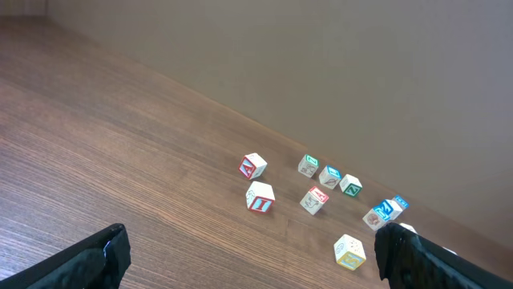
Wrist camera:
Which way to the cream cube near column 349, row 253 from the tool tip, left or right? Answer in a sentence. Pretty sure it's right.
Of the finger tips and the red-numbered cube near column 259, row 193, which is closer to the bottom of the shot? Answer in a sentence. The finger tips are nearer the bottom of the shot than the red-numbered cube near column 259, row 193.
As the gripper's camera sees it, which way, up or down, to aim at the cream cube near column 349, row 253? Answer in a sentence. Shift down, then it points at the cream cube near column 349, row 253.
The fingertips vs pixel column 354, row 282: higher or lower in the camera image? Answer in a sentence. In the camera image, the fingertips appear higher than pixel column 354, row 282.
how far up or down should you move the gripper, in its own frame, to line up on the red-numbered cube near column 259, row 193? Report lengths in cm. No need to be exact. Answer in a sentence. For the arm to point straight at the red-numbered cube near column 259, row 193, its up/down shift in the gripper's frame is 14cm down.
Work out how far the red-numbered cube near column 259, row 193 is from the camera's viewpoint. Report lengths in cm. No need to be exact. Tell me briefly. 36cm or so.
